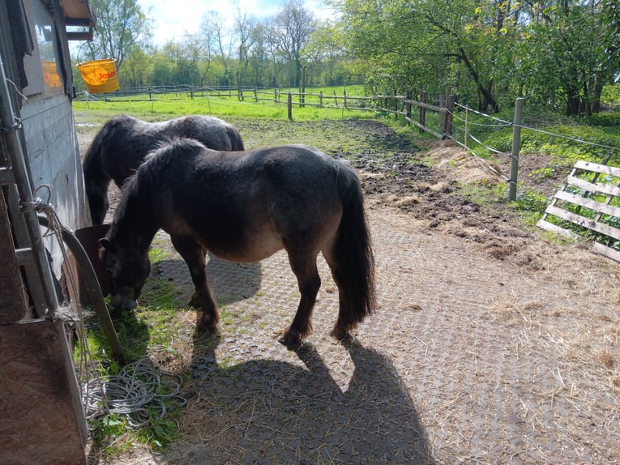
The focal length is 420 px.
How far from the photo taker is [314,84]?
159 ft

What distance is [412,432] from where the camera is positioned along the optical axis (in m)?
2.56

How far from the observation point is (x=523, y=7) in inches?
505

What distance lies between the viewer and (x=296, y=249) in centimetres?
314

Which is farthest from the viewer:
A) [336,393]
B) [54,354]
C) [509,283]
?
[509,283]

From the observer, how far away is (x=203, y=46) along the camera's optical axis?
170 ft

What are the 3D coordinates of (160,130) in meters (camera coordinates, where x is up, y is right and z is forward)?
(1.36, -1.98, 5.53)

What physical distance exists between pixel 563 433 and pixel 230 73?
176 feet

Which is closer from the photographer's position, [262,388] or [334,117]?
[262,388]

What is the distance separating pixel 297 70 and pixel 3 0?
47.9 metres

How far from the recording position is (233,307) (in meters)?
4.05

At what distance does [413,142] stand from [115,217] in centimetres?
1096

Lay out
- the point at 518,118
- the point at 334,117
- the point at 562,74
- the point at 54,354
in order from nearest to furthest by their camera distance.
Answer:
the point at 54,354 → the point at 518,118 → the point at 562,74 → the point at 334,117

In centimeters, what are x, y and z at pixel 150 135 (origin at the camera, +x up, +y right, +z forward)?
(126, -208, 541)

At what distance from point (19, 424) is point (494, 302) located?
3.85m

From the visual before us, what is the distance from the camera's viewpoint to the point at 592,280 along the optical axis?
4.46 m

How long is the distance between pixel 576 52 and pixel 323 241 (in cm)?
1376

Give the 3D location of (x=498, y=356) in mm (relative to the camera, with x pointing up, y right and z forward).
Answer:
(-978, 1494, 3288)

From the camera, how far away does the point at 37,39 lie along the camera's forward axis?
145 inches

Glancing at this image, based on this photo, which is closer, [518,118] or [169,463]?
[169,463]

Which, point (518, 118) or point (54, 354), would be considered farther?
point (518, 118)

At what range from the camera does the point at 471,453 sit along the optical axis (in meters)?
2.41

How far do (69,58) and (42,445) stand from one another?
19.5 ft
